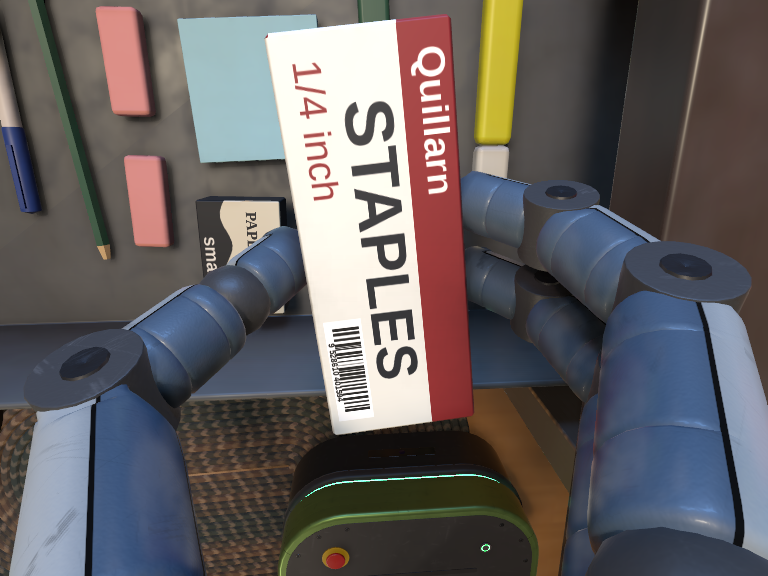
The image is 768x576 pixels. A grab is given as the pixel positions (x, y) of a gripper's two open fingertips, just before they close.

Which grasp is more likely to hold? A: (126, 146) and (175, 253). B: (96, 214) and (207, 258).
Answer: A

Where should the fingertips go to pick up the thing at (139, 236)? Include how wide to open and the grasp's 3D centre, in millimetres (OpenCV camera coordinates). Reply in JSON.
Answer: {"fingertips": [[117, 200], [189, 201]], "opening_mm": 44, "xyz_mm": [-143, -54, 271]}

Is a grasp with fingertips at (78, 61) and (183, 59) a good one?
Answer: Yes

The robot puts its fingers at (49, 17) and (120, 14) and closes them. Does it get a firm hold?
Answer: No

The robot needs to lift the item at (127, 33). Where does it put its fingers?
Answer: [[92, 63], [170, 64]]

